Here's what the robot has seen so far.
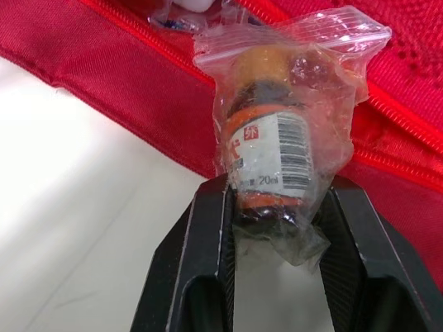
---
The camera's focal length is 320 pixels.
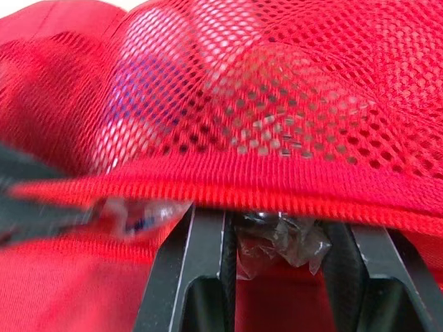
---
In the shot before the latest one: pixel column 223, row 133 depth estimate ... 8.9 centimeters
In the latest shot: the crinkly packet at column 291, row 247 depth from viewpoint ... 8.0 centimeters
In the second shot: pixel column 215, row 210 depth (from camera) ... 6.9 centimeters
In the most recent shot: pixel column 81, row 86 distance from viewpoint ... 13.6 centimeters
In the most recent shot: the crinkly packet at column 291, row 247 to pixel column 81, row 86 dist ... 10.8 centimeters
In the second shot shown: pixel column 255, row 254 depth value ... 8.5 centimeters
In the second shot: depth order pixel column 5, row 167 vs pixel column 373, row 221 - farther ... pixel column 5, row 167
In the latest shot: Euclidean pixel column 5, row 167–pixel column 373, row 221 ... 9.8 centimeters
